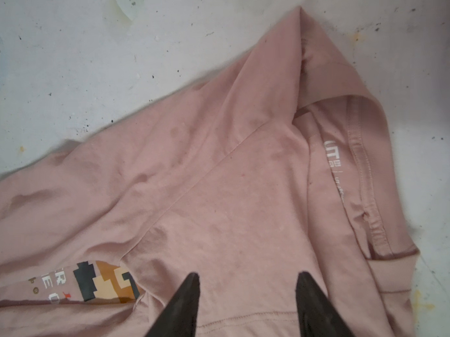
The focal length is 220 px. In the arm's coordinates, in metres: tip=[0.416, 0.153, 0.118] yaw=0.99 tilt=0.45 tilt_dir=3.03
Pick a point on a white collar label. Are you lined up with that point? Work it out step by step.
White collar label: pixel (332, 153)
Going straight down, the gripper lands at: (270, 209)
Error right in the picture ≈ 0.051 m
Error up in the picture ≈ 0.048 m
Picture right, in the arm's axes = (cos(yaw), sin(yaw)) = (cos(0.99), sin(0.99)) = (0.549, 0.836)
Picture up, in the arm's axes = (-sin(yaw), cos(yaw)) = (-0.836, 0.549)
Move = error right · picture right + error up · picture up = 0.051 · (0.549, 0.836) + 0.048 · (-0.836, 0.549) = (-0.012, 0.069) m
New position = tip + move = (0.416, 0.153) + (-0.012, 0.069) = (0.404, 0.222) m
Length of the move = √((-0.012)² + 0.069²) = 0.070 m
Lined up (within 0.02 m)? 0.070 ≥ 0.02, so no
